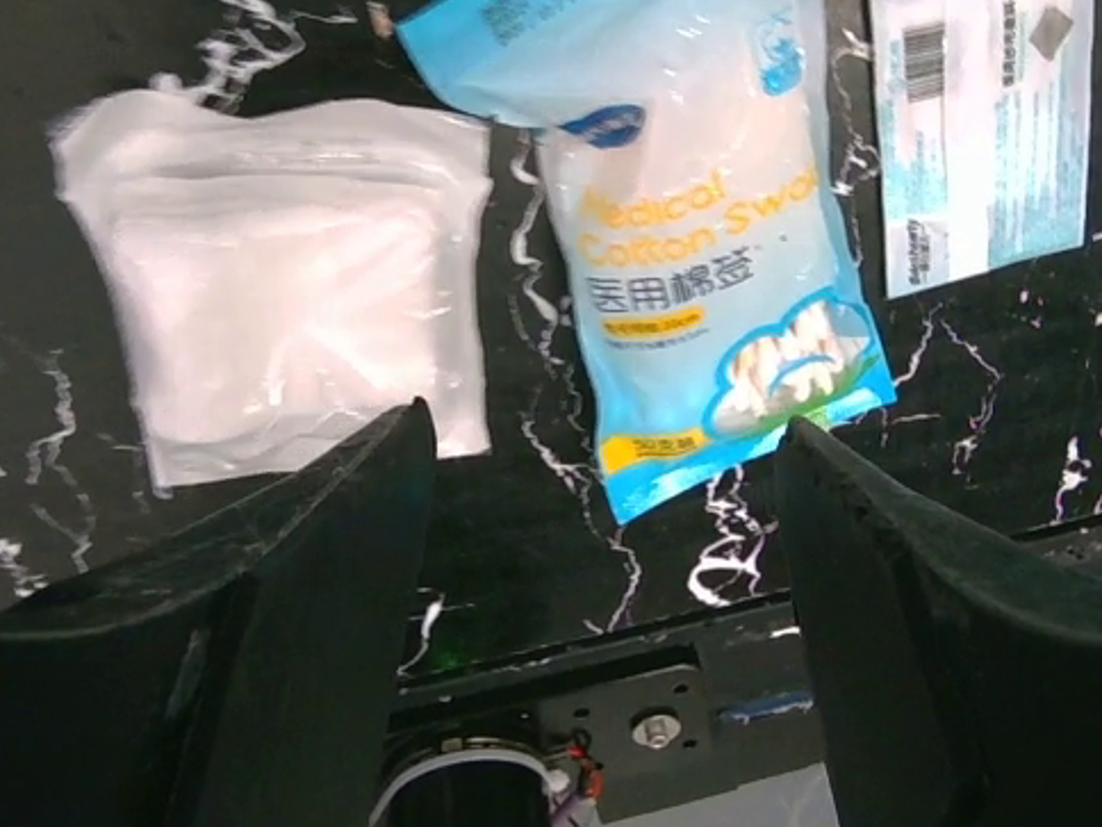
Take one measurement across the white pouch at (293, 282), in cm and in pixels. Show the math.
Physical size ≈ 8.3 cm
Endpoints: (112, 291), (471, 274)
Apparent size = √((471 - 112)² + (291 - 274)²) = 359 px
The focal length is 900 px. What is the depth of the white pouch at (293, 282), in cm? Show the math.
Depth = focal length × physical size / apparent size = 900 × 8.3 / 359 = 20.8 cm
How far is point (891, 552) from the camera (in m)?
0.086
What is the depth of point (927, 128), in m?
0.236
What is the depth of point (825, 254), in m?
0.231
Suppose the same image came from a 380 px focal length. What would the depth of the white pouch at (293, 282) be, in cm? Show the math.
Depth = focal length × physical size / apparent size = 380 × 8.3 / 359 = 8.8 cm
